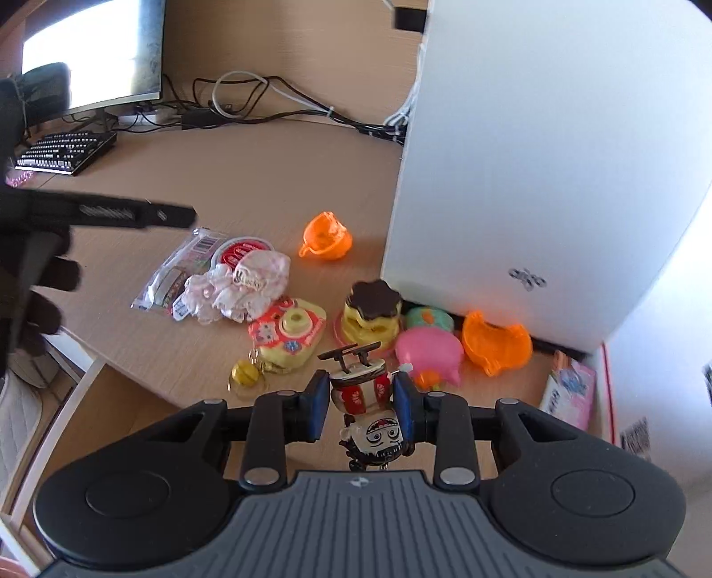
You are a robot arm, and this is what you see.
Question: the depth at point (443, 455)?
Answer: 0.064 metres

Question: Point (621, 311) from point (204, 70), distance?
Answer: 0.838 metres

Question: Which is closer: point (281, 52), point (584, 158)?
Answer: point (584, 158)

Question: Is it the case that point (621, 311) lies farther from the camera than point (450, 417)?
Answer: yes

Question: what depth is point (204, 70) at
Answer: 0.550 metres

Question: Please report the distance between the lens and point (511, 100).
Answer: 0.148 metres

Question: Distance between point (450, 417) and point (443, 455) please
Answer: 0.019 metres

